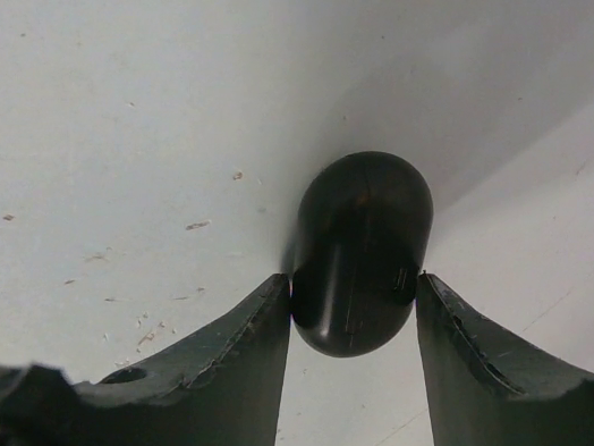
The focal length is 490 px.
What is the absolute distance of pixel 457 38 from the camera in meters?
0.130

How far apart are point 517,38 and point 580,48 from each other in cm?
2.7

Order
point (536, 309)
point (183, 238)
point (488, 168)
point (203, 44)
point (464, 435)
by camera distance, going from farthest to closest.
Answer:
1. point (536, 309)
2. point (488, 168)
3. point (183, 238)
4. point (203, 44)
5. point (464, 435)

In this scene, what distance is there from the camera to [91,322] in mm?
139

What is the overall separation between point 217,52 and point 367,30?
0.124 ft

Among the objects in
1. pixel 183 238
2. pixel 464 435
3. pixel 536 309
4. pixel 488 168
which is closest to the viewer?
pixel 464 435

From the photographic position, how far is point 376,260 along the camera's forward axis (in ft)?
0.438

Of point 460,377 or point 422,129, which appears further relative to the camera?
point 422,129

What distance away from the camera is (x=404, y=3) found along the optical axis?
0.121 metres

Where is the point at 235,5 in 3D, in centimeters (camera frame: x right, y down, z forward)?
(-1.3, -4.8, 10.9)

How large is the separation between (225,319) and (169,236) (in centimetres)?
3.6

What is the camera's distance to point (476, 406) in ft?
0.234

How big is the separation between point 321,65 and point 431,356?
7.6 centimetres

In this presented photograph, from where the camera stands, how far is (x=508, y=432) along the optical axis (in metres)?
0.057

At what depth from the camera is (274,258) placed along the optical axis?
14.8cm

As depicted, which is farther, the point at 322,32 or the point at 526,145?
the point at 526,145

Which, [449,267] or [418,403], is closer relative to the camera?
[449,267]

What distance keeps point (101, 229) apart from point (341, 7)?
80mm

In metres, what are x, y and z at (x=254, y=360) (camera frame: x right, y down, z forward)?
(-0.008, 0.026, 0.094)

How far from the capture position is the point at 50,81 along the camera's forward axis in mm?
106

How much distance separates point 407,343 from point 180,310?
9.2cm

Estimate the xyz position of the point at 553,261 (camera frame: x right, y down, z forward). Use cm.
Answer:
(11.0, 1.7, 19.7)

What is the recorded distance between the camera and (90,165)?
0.385ft
